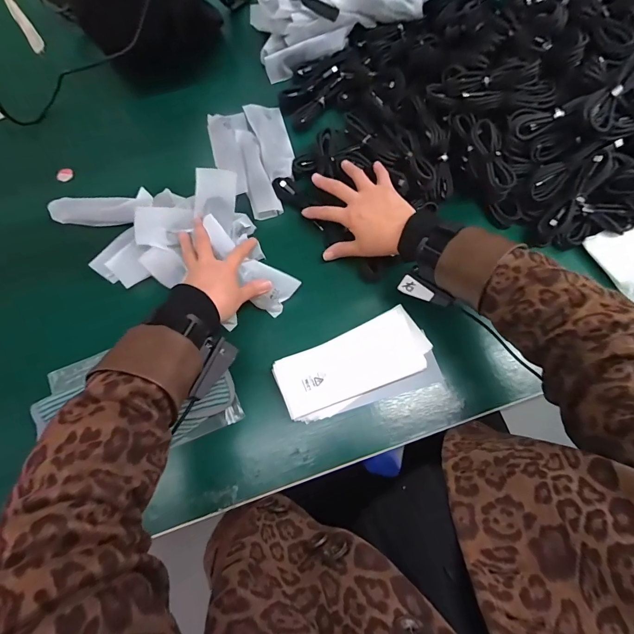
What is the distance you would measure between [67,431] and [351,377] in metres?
0.284

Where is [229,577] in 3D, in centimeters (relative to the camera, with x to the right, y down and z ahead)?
(-5.8, 17.4, 23.7)

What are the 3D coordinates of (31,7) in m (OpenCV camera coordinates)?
(-0.481, -0.522, 0.597)

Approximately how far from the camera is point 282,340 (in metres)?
0.517

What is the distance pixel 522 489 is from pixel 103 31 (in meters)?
0.799

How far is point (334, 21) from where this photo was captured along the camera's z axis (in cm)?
57.9

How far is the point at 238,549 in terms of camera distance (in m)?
0.275

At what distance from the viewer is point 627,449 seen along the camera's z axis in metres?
0.241

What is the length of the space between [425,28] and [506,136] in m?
0.310

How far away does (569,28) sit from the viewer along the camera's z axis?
0.436 meters

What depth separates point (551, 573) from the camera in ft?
0.673

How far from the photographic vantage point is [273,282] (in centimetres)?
46.0

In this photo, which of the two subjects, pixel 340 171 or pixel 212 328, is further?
pixel 340 171

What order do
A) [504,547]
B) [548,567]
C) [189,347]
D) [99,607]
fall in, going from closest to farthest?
1. [99,607]
2. [548,567]
3. [504,547]
4. [189,347]

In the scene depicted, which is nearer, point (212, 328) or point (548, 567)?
point (548, 567)

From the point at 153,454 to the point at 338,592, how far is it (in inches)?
6.69

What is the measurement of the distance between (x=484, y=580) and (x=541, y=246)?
0.452m

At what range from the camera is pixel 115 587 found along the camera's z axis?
19.9cm

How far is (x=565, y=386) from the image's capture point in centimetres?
30.1

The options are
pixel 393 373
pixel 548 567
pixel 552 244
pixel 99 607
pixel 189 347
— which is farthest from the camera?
pixel 552 244

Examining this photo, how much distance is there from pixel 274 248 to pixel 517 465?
1.273 feet

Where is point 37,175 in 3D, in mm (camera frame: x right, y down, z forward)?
(-519, -263, 657)

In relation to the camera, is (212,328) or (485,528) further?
(212,328)
